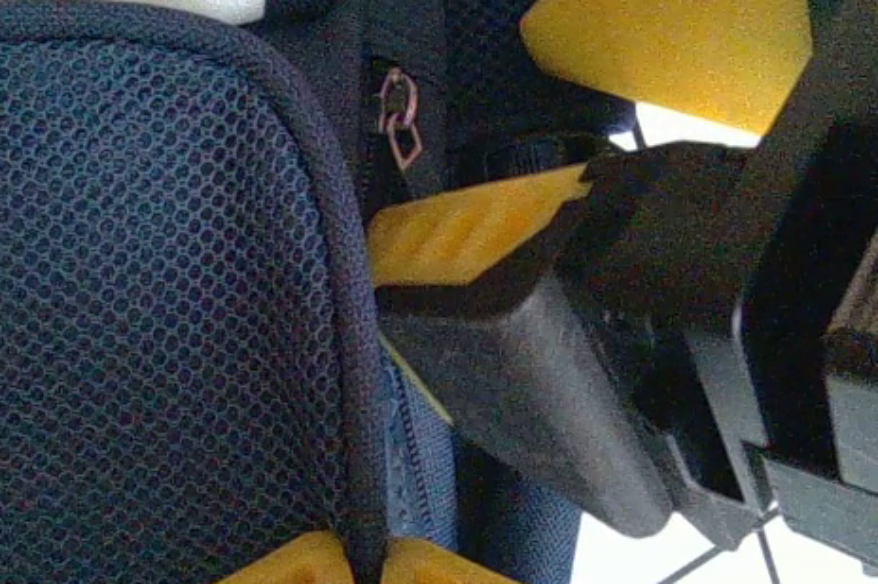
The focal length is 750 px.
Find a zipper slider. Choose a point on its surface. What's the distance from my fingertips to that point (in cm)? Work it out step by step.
Where the fingertips would meet: at (355, 578), depth ~ 9.4 cm
Zipper slider: at (400, 93), depth ~ 14.1 cm
Forward = object depth - fingertip depth = 14.1 - 9.4 = 4.7 cm
Right of the fingertips ~ 0.9 cm
Down from the fingertips ~ -7.4 cm
Distance = sqrt(forward**2 + right**2 + down**2) = sqrt(4.7**2 + 0.9**2 + (-7.4)**2) = 8.8 cm
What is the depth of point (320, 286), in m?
0.100
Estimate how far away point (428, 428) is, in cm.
13.5
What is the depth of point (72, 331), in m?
0.103
